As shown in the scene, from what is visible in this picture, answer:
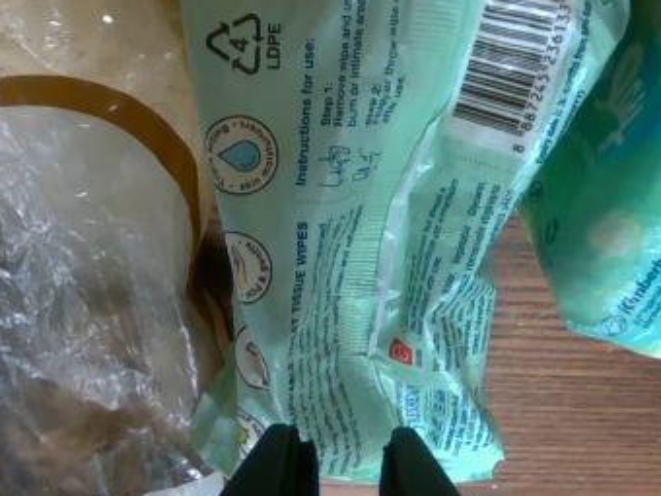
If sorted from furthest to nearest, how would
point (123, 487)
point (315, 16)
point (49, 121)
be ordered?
point (123, 487), point (49, 121), point (315, 16)

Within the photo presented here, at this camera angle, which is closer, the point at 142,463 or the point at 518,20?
the point at 518,20

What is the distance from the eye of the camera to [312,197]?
0.102m

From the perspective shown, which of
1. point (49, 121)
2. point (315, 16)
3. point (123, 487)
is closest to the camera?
point (315, 16)

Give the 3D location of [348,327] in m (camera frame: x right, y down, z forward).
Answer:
(0.003, 0.014, 0.110)

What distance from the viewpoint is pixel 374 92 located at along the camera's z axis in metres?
0.097

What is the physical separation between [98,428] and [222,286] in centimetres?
4.2

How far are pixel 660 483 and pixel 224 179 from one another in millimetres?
174

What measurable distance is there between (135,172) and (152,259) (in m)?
0.018

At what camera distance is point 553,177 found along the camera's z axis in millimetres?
114

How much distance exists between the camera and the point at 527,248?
15.1cm

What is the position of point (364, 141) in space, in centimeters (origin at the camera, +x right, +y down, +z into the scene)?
(0.5, -1.7, 10.0)

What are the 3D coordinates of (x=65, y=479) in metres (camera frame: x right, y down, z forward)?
(-0.058, 0.051, 0.140)

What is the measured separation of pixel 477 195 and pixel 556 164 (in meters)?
0.018

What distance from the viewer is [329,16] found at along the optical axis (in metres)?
0.092

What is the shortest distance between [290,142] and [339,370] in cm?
4.0

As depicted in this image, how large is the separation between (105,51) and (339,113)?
45 millimetres

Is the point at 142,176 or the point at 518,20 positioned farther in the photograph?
the point at 142,176

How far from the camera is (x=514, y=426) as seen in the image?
7.19 inches

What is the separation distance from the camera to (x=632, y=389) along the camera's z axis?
17.5cm

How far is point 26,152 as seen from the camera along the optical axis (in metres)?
0.117

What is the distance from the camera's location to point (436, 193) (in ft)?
0.353

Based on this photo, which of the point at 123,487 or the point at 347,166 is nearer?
the point at 347,166
